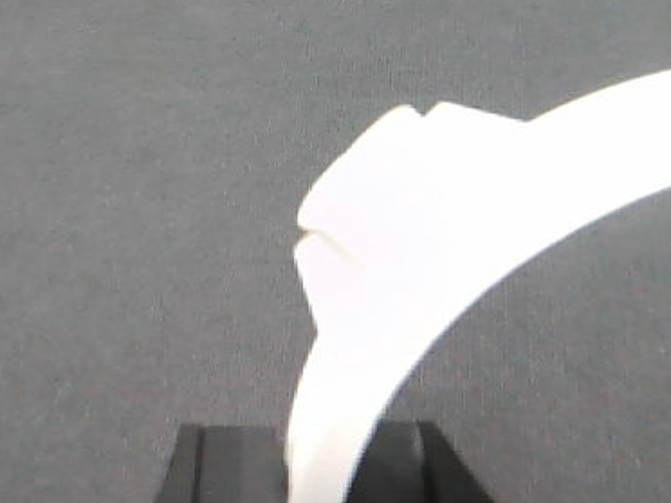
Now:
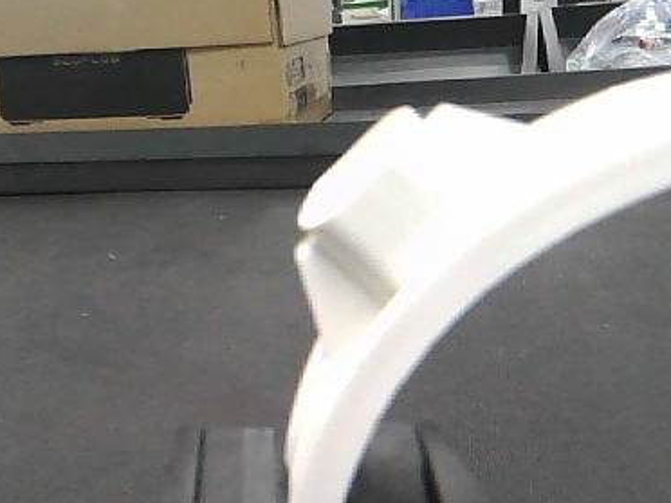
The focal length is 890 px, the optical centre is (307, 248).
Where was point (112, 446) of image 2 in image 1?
[8, 78]
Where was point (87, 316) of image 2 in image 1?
out of view
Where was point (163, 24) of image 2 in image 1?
out of view
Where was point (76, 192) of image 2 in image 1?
out of view
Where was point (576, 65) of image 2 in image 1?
out of view
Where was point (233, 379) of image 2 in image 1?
out of view
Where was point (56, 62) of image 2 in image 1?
out of view
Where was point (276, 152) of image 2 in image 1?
out of view
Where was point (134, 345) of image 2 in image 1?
out of view
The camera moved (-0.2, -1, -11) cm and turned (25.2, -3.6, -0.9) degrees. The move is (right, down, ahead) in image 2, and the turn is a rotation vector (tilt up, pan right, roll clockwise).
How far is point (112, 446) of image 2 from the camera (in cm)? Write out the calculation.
Match in image 1: (8, 78)
Lens distortion: small
Without the rotation = (8, 78) rotated by (-25.2, 3.6, 0.9) degrees = (66, 472)
Shift in x = 66 - 112 = -46 px
Pixels from centre = 66 - 307 = -241 px
Depth = (focal length * move right - pixels from centre * move ahead) / shift = (890 * (-0.2) - (-241) * (-11)) / (-46) = (-178 - 2651) / (-46) = -2829 / (-46) = 61.5 cm
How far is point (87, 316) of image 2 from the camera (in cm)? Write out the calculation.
Match in image 1: out of view, so can't triangulate
Estimated depth: about 78.5 cm
